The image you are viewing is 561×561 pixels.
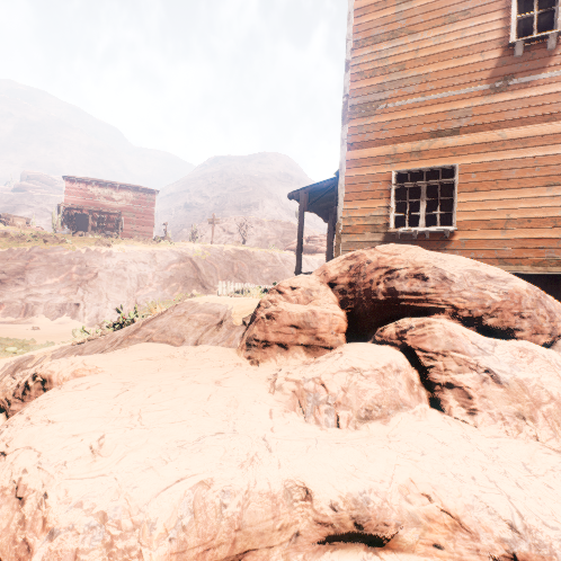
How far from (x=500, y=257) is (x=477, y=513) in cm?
750

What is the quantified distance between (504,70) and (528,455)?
8.78 metres

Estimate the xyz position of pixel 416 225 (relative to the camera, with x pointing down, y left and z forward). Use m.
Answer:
(-2.08, -5.15, 14.31)

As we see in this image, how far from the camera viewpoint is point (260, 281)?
2866 cm

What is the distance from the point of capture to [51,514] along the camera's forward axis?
1333mm

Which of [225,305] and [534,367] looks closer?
[534,367]

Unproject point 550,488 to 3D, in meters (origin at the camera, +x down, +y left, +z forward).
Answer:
(1.19, -1.53, 2.16)

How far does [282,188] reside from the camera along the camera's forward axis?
78.1 meters

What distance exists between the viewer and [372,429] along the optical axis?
2677 millimetres

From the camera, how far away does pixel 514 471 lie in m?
2.26

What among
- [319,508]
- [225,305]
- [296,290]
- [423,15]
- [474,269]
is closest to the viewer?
[319,508]

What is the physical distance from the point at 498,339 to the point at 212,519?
3.01 m

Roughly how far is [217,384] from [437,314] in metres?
2.26

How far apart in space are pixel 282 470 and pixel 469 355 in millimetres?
1991

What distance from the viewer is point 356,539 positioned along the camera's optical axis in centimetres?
170

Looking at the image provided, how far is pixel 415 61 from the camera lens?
9099mm

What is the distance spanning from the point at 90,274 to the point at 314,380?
82.8 ft

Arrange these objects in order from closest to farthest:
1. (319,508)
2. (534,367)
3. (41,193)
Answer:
(319,508)
(534,367)
(41,193)

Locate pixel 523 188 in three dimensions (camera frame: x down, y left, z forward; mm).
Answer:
(-1923, -5072, 8037)

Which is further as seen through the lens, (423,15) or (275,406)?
(423,15)

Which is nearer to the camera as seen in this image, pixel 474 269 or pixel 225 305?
pixel 474 269

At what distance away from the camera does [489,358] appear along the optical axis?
3.02 metres

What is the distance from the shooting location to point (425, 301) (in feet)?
12.4
